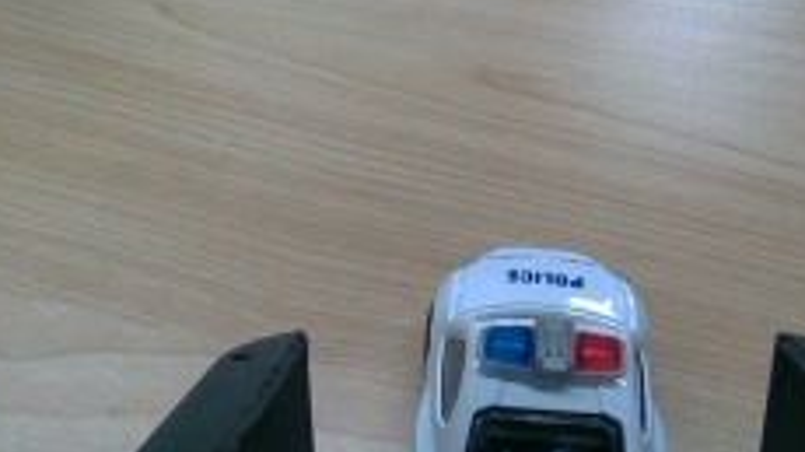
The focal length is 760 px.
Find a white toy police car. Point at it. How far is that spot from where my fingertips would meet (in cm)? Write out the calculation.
Where the fingertips would meet: pixel (531, 387), depth ≈ 11.2 cm
White toy police car: pixel (537, 425), depth ≈ 11.3 cm
Forward = object depth - fingertip depth = 11.3 - 11.2 = 0.1 cm
Right of the fingertips ≈ 0.1 cm
Down from the fingertips ≈ 0.6 cm
Straight-line distance = √(forward² + right² + down²) = √(0.1² + 0.1² + 0.6²) = 0.6 cm
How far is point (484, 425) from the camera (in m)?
0.113
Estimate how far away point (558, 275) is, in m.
0.143
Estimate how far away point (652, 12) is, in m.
0.214
